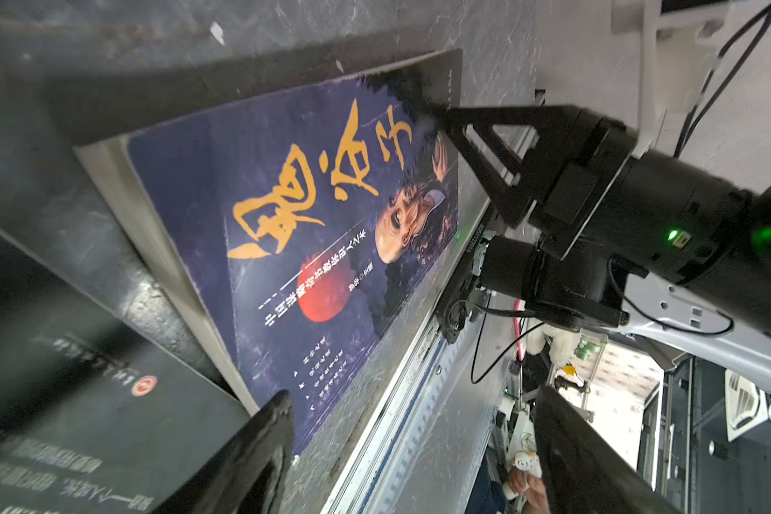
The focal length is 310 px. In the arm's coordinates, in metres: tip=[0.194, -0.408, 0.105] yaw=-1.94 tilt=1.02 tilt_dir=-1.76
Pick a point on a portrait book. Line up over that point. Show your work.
Portrait book: pixel (307, 216)
Spot straight below the gripper: (274, 334)
Gap right in the picture: about 0.022 m
Gap up in the picture: about 0.042 m
Picture right, in the arm's axes = (cos(yaw), sin(yaw)) = (cos(-1.94), sin(-1.94)) = (-0.361, -0.933)
Picture up, in the arm's axes = (-sin(yaw), cos(yaw)) = (0.933, -0.361)
Move = gap right * picture right + gap up * picture up = 0.022 * (-0.361, -0.933) + 0.042 * (0.933, -0.361) = (0.031, -0.036) m
New position = tip + move = (0.194, -0.408) + (0.031, -0.036) = (0.225, -0.444) m
Distance to move = sqrt(0.031^2 + (-0.036)^2) = 0.048 m
Already lined up (within 0.02 m)? 0.048 >= 0.02, so no
